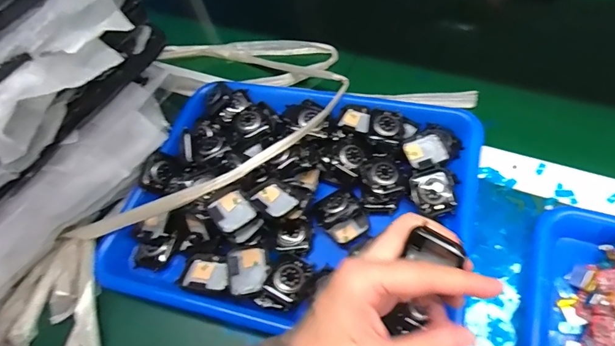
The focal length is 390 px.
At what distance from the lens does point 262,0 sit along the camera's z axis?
1063 millimetres

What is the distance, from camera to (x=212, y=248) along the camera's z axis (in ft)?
1.25

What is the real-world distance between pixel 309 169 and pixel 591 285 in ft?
0.86

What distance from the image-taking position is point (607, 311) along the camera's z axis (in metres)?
0.27

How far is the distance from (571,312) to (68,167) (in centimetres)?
44.4

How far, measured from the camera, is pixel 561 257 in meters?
0.31

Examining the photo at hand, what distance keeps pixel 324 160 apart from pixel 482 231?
0.16 meters

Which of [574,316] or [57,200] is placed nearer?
[574,316]

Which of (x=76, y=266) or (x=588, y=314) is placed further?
(x=76, y=266)

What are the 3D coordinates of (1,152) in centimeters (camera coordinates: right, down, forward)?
(-21.8, -1.6, 30.8)

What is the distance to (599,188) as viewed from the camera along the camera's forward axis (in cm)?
33.9

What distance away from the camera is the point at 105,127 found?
384mm

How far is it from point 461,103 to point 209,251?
31.0cm

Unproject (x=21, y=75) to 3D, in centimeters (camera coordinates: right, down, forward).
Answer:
(-20.9, -7.3, 31.0)

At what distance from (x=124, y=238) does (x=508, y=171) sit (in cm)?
38.4

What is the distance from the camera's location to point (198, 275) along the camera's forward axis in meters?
0.36

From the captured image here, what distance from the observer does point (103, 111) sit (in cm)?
37.9

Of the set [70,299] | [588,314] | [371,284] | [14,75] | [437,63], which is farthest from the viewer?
[437,63]

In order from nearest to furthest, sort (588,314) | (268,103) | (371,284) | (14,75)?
(371,284)
(588,314)
(14,75)
(268,103)

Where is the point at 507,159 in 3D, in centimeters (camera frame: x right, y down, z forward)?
(20.5, -1.3, 37.4)

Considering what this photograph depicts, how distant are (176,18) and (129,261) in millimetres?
798

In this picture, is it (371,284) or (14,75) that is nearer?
(371,284)

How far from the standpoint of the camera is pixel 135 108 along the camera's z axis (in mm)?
399
